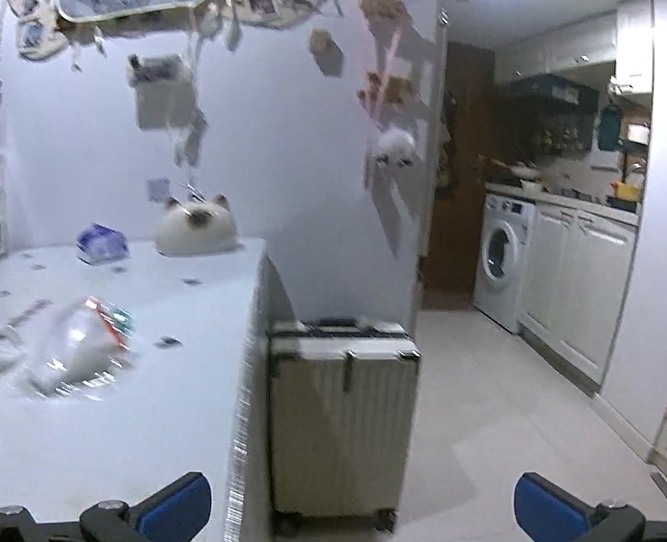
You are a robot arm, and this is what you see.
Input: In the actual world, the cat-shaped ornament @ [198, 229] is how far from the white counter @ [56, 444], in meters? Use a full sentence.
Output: The cat-shaped ornament @ [198, 229] and the white counter @ [56, 444] are 0.670 meters apart.
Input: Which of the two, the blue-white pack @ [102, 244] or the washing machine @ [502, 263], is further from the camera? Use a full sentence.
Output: In terms of distance to the camera, between the blue-white pack @ [102, 244] and the washing machine @ [502, 263] the larger belongs to the washing machine.
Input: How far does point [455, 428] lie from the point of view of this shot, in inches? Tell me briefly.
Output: The distance between the lens and point [455, 428] is 65.6 inches.
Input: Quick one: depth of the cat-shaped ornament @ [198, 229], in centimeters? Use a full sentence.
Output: Along the camera's viewing axis, the cat-shaped ornament @ [198, 229] is 91.7 centimeters out.
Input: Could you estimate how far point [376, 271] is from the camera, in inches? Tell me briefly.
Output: In camera coordinates, point [376, 271] has a depth of 47.1 inches.
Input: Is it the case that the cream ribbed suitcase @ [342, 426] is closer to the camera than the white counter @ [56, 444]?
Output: nope
